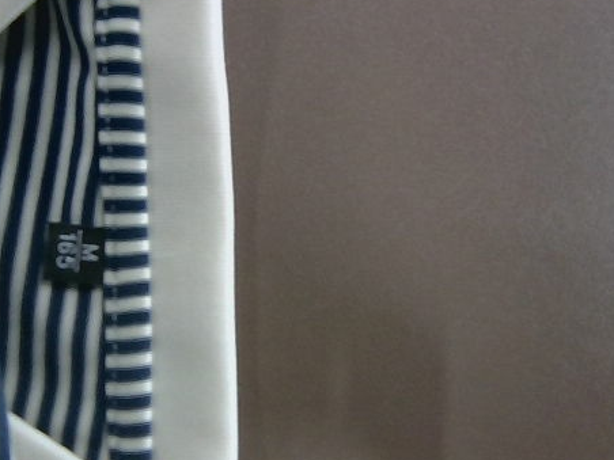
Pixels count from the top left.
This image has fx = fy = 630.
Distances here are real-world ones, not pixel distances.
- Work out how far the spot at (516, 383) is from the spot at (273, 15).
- ~125 mm.
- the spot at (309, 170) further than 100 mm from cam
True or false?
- True.
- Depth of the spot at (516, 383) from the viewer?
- ~184 mm.
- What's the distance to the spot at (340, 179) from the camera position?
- ~172 mm.
